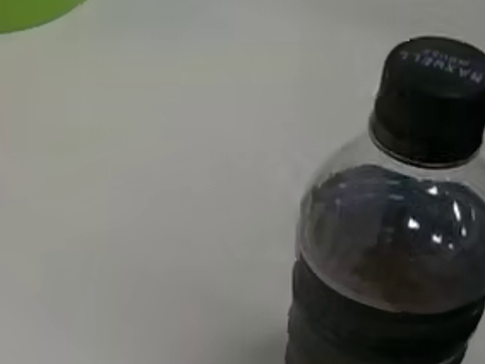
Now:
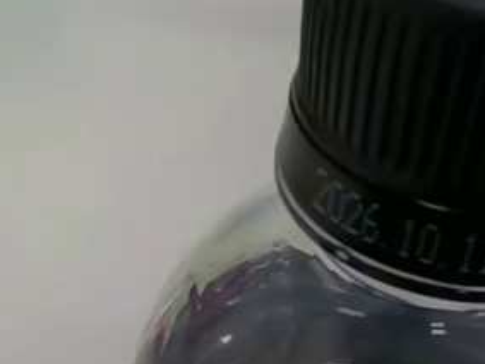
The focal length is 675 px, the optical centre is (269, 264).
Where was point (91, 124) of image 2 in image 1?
[239, 83]
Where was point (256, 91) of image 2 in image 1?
[361, 67]
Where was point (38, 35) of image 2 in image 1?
[198, 10]
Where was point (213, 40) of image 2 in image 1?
[331, 23]
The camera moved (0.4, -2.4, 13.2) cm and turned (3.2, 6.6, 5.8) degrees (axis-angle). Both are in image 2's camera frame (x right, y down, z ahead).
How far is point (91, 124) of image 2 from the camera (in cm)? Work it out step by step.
In image 1: (239, 83)
Lens distortion: small
Corrected for the turn = (239, 83) rotated by (-3.2, -6.6, -5.8) degrees = (145, 129)
Parallax in x = 145 - 91 = 54 px
Pixels from centre = 145 - 269 = -124 px
Depth = (focal length * move right - pixels from centre * move ahead) / parallax = (675 * 0.4 - (-124) * 13.2) / 54 = (270 - (-1636.8)) / 54 = 1906.8 / 54 = 35.3 cm
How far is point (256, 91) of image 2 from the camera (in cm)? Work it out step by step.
In image 1: (361, 67)
Lens distortion: small
Corrected for the turn = (361, 67) rotated by (-3.2, -6.6, -5.8) degrees = (264, 104)
Parallax in y = 104 - 91 = 13 px
Pixels from centre = 104 - 264 = -160 px
Depth = (focal length * move down - pixels from centre * move ahead) / parallax = (675 * (-2.4) - (-160) * 13.2) / 13 = (-1620 - (-2112)) / 13 = 492 / 13 = 37.8 cm
